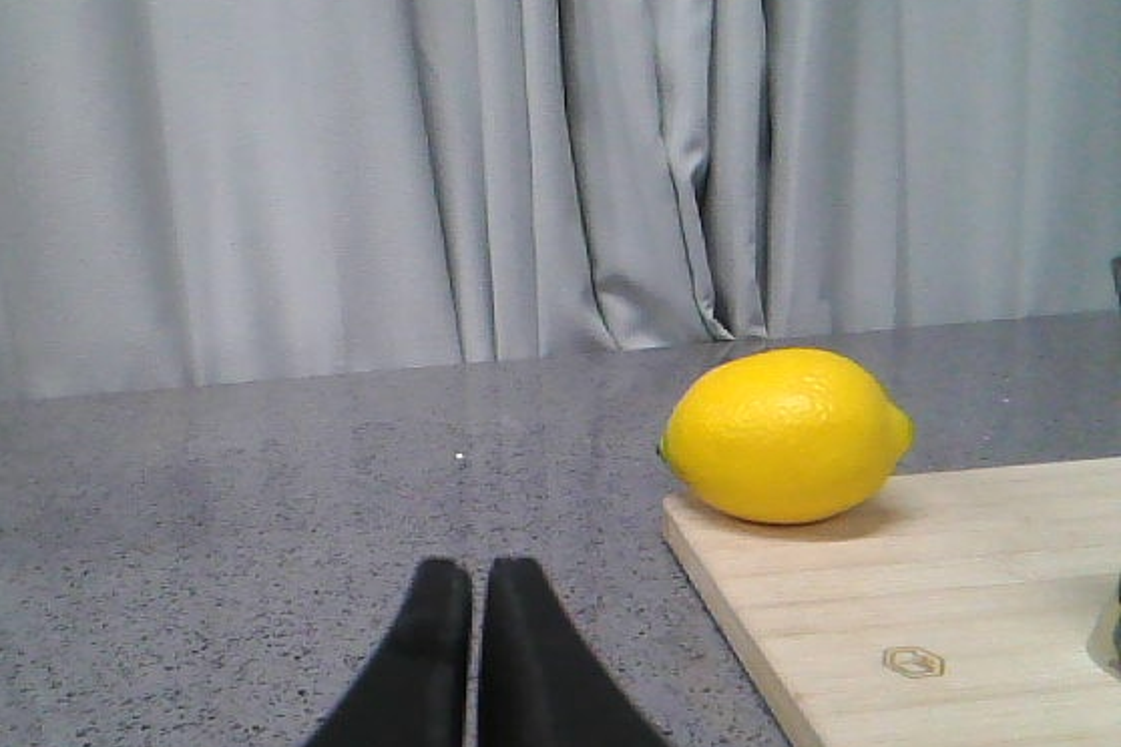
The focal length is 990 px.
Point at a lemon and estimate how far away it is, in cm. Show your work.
Location: (784, 434)
Edges: (716, 509), (860, 364)
Size in pixels = sqrt((860 - 716)^2 + (509 - 364)^2) = 204 px
Actual size: about 7.6 cm
Distance from the camera = focal length * actual size / size in pixels = 990 * 7.6 / 204 = 36.9 cm
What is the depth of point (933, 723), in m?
0.26
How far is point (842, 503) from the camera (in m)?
0.36
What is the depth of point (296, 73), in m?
0.67
